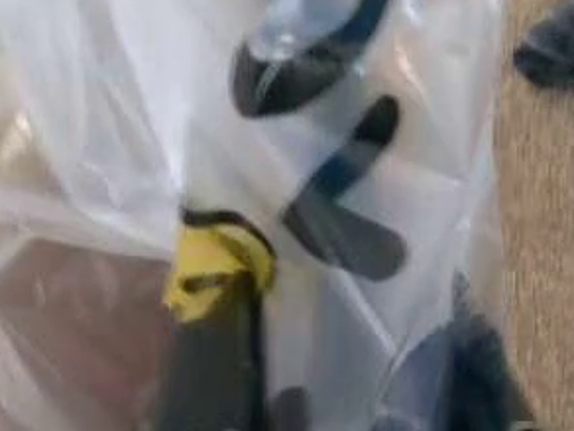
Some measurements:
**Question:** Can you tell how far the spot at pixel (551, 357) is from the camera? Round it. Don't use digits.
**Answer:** thirty-three centimetres

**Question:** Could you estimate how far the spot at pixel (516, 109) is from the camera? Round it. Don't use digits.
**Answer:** thirty-eight centimetres

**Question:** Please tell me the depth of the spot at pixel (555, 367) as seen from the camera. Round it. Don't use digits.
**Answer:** thirty-three centimetres

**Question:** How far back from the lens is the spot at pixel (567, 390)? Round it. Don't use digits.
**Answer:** thirty-two centimetres

